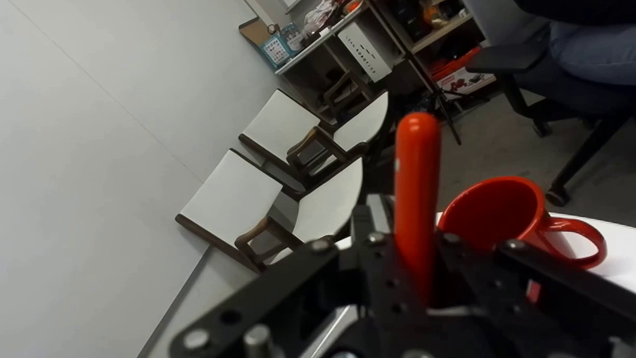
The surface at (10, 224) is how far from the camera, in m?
roughly 1.189 meters
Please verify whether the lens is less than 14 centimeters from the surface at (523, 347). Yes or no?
yes
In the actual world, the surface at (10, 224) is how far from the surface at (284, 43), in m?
roughly 1.715 meters
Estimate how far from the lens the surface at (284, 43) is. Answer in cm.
roughly 237.8 centimeters
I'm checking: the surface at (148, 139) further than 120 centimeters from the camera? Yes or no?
yes
